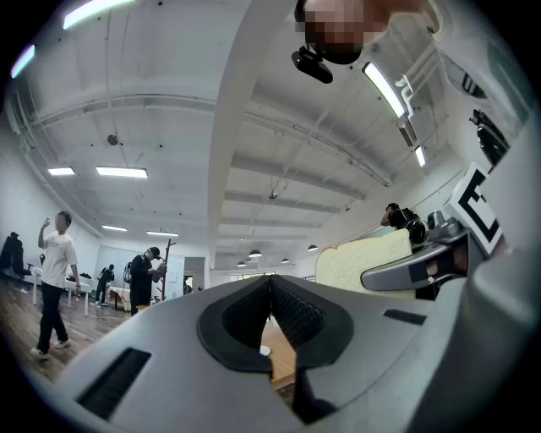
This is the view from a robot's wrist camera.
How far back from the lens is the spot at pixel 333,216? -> Seen from the camera, the spot at pixel 333,216 lies at a depth of 22.2 ft.
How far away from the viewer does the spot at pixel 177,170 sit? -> The spot at pixel 177,170 sits 9.2 ft from the camera.
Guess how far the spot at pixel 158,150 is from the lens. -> The camera depth at the spot at pixel 158,150 is 7.1 ft.
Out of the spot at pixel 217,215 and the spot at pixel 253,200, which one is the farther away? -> Ranking the spot at pixel 217,215 and the spot at pixel 253,200 by depth, the farther comes out as the spot at pixel 253,200.
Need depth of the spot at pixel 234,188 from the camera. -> Along the camera's viewing axis, the spot at pixel 234,188 is 12.7 ft out.
